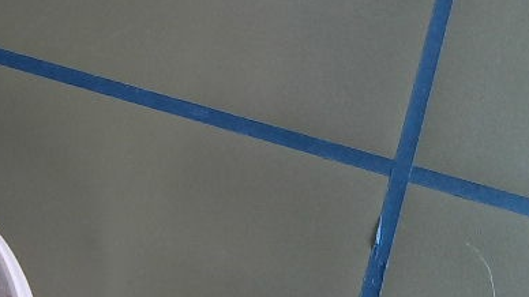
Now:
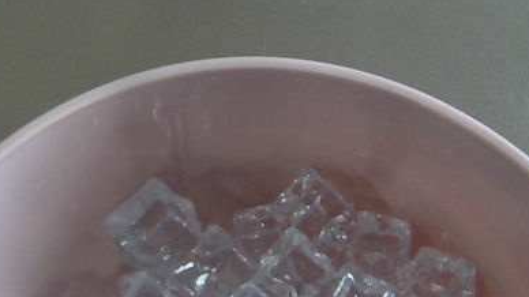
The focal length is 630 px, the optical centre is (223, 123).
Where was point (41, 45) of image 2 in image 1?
out of view
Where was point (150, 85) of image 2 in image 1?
out of view
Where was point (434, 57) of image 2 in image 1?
[105, 152]
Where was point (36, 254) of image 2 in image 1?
out of view
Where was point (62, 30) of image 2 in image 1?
out of view
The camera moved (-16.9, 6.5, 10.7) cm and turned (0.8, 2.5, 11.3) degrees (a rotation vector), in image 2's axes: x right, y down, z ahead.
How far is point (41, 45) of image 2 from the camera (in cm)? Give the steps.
Same point in image 1: out of view, so can't triangulate
Depth by eye ≈ 27.6 cm
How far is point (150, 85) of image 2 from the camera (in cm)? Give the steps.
Same point in image 1: out of view, so can't triangulate
Depth by eye ≈ 16.8 cm
